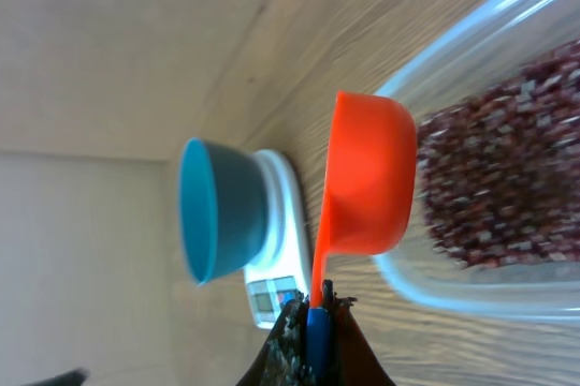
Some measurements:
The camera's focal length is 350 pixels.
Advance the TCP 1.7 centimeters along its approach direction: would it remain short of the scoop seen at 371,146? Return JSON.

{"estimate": true}

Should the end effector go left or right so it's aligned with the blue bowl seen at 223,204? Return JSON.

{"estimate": "left"}

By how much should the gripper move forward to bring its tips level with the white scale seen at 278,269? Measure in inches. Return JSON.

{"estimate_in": 10.1}

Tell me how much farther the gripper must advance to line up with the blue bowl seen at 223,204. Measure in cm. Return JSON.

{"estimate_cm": 22.9}

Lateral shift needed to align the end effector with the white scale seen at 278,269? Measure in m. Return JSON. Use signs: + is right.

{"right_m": -0.057}

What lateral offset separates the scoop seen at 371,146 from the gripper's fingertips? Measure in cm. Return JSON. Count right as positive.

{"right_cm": 1.4}

